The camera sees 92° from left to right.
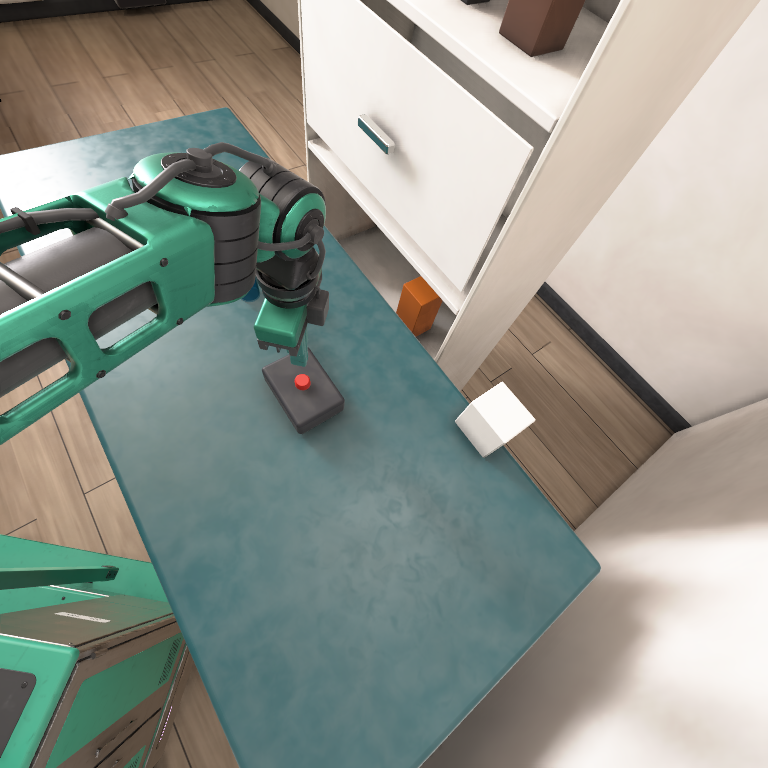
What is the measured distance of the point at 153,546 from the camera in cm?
57.2

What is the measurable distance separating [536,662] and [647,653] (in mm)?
270

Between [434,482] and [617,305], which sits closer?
[434,482]

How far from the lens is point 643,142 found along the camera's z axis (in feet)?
2.010

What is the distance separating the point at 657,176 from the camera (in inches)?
50.20

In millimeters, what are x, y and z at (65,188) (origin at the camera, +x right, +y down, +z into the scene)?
(-747, -459, 861)

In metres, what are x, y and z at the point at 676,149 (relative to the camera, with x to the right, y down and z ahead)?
(0.956, -0.767, 1.200)

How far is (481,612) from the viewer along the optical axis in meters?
0.594

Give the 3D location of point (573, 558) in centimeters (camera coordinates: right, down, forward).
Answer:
(33.6, 30.9, 65.0)

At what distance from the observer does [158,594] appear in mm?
1033

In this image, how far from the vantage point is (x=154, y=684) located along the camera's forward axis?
2.516 feet

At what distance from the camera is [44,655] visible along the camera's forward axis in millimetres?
474

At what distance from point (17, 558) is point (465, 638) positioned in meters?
1.235

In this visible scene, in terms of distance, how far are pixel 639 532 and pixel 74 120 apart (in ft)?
10.631

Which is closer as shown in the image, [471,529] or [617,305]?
[471,529]

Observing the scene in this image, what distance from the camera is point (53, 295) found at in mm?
178

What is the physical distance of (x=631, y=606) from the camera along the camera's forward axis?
783 millimetres

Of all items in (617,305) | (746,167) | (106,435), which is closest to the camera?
(106,435)

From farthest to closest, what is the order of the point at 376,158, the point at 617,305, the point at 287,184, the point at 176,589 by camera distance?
the point at 617,305 → the point at 376,158 → the point at 176,589 → the point at 287,184

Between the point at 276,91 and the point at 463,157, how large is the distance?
2.549 meters

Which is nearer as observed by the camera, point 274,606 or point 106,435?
point 274,606

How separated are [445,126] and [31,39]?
3370mm

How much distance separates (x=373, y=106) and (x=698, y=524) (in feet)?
3.876
